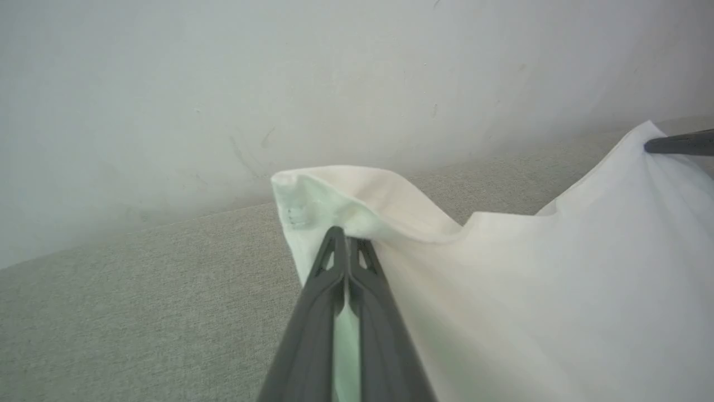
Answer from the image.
How far away does the point at (48, 90) sit from the point where this was shot?
=> Roughly 244 millimetres
What distance is the point at (213, 154) from the camera at?
=> Roughly 335 millimetres
Give the depth of the point at (78, 123) relative to the camera.
=> Roughly 272 millimetres
Using depth, how far is the point at (487, 66) from the point at (326, 27)?
=> Roughly 203 millimetres
How much distance separates the camera from the point at (487, 66)?
=> Roughly 334 millimetres
